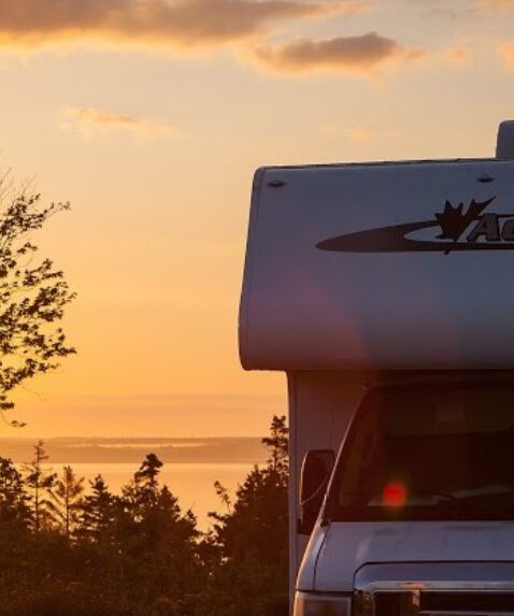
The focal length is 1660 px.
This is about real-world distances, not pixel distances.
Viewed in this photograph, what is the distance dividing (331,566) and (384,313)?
168 centimetres

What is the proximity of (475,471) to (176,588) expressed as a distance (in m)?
17.1

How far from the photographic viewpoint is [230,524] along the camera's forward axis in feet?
254

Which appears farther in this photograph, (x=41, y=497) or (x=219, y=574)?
(x=41, y=497)

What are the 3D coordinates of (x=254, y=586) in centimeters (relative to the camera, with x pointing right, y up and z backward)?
(-4, -420, -2490)

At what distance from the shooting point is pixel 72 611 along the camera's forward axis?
21319 mm

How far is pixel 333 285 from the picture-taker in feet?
32.0

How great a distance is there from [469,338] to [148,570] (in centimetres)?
2098

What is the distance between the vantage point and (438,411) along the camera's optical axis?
9.65 m

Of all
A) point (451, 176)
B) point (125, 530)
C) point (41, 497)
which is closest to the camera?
point (451, 176)

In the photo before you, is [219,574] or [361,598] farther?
[219,574]

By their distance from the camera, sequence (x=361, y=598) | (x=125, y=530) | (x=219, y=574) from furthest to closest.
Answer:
(x=125, y=530), (x=219, y=574), (x=361, y=598)

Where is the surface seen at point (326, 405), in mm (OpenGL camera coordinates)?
(422, -594, -10087)

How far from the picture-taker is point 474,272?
9641mm

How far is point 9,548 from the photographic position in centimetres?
3056

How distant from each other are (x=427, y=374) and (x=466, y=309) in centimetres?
52

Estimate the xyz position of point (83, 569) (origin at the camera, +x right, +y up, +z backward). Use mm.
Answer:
(-3138, -4715, -29740)

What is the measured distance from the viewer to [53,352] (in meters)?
27.5

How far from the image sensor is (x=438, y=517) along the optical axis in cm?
894

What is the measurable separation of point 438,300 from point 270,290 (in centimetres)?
101

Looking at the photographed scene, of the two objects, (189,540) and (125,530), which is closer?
(189,540)

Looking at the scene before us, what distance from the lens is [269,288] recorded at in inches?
389

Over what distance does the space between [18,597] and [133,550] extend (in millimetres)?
31258
